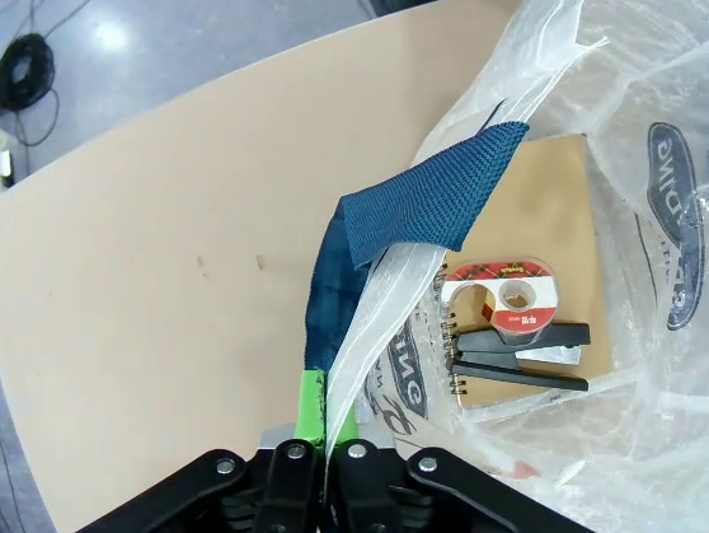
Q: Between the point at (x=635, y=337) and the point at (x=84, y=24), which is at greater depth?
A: The point at (x=84, y=24).
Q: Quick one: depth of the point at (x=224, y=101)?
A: 0.421 m.
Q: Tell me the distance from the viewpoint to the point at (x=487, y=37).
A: 0.395 m.
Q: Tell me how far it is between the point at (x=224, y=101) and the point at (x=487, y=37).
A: 0.264 m.
